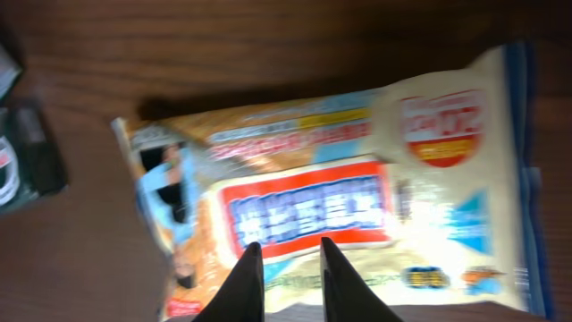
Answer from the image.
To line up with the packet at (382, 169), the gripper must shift right.
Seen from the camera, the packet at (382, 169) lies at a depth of 14 cm.
